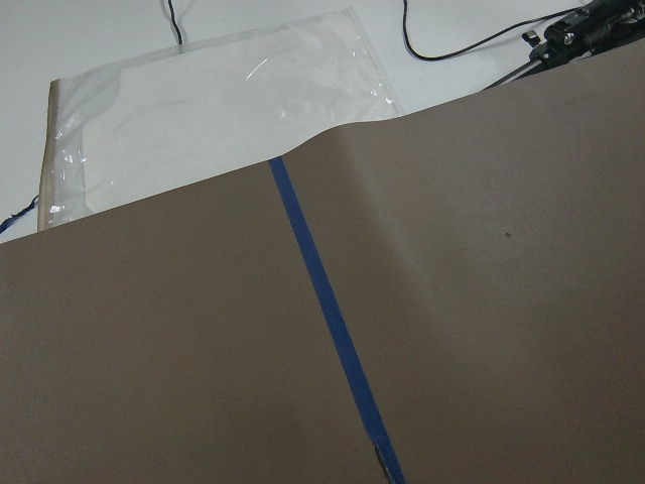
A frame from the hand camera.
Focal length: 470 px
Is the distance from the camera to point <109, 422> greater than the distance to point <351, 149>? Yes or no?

no

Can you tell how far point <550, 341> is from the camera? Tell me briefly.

That's 26.3 centimetres.

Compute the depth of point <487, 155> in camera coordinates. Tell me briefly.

32.7 centimetres from the camera.

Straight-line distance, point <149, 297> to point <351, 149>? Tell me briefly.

It's about 17.0 centimetres.

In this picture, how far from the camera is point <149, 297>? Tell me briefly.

29.8 centimetres from the camera.

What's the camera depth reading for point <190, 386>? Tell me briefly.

26.9 centimetres, roughly.

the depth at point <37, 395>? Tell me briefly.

Approximately 27.4 centimetres.

